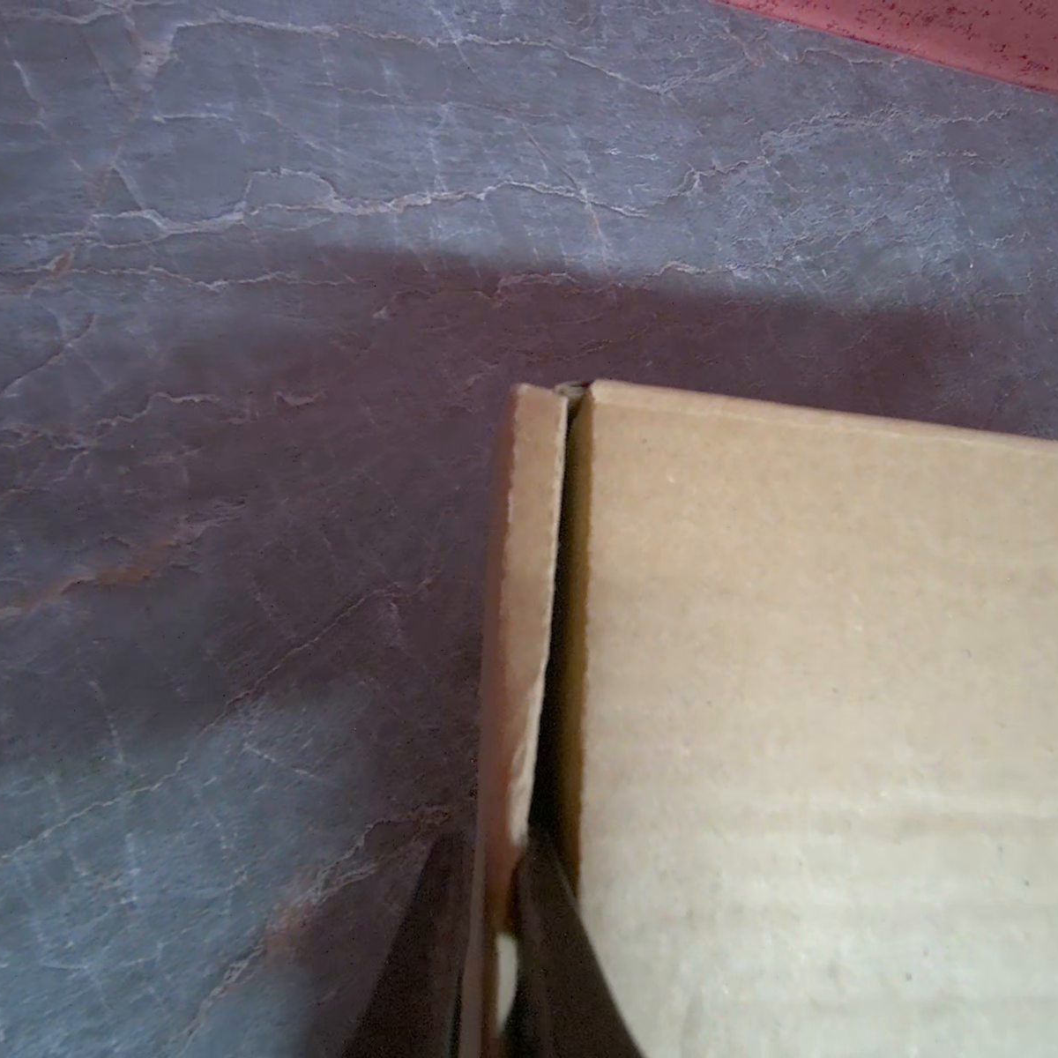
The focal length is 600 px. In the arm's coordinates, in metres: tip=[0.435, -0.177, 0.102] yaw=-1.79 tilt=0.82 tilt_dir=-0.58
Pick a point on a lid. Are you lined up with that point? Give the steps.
Lid: at (934, 733)
Going straight down, the gripper lands at: (375, 797)
Error right in the picture ≈ 0.080 m
Error up in the picture ≈ 0.018 m
Picture right, in the arm's axes = (cos(yaw), sin(yaw)) = (cos(-1.79), sin(-1.79)) = (-0.217, -0.976)
Picture up, in the arm's axes = (-sin(yaw), cos(yaw)) = (0.976, -0.217)
Move = error right × picture right + error up × picture up = 0.080 × (-0.217, -0.976) + 0.018 × (0.976, -0.217) = (0.000, -0.082) m
Goal = tip + move = (0.435, -0.177) + (0.000, -0.082) = (0.435, -0.259) m
Length of the move = √(0.000² + (-0.082)²) = 0.082 m
Lined up (within 0.02 m)? 0.082 ≥ 0.02, so no
